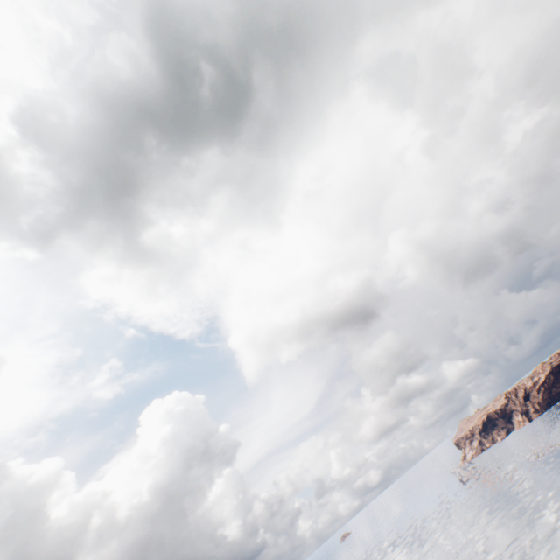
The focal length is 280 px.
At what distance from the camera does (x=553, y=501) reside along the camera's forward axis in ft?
220

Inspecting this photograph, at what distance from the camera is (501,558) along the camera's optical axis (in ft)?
205

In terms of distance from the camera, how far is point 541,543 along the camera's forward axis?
57281 mm

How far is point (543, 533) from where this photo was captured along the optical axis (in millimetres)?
59562

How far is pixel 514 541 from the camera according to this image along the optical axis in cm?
6456

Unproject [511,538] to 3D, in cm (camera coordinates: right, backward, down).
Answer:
(5491, -6644, 6135)

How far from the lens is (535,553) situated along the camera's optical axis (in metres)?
56.1

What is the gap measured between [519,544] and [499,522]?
60.7 feet

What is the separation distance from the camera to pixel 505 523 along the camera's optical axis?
7444 cm

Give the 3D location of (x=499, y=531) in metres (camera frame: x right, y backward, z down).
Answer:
(57.34, -73.25, 65.81)

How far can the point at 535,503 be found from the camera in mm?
71938

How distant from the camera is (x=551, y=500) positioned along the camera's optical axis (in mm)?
68188

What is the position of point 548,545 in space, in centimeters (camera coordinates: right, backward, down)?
(5295, -5528, 5243)

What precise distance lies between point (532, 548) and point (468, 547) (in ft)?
89.3
